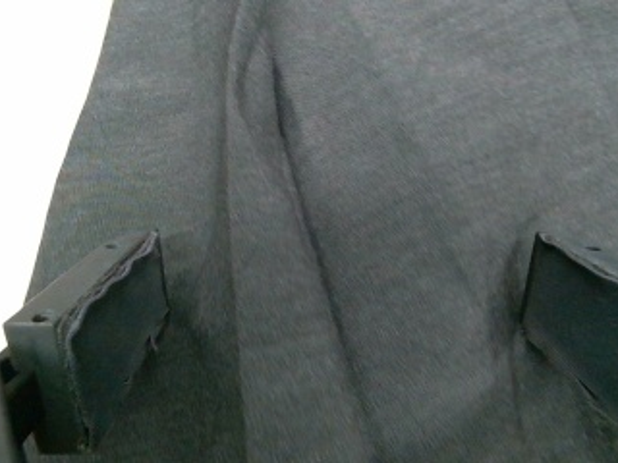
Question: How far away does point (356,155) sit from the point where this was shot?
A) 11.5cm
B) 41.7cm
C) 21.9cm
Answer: A

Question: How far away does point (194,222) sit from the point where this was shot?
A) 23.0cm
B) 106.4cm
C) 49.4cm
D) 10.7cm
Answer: D

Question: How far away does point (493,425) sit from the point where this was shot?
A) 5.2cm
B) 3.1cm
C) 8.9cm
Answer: C

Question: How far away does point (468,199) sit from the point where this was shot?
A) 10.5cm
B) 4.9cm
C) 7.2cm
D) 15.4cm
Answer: A

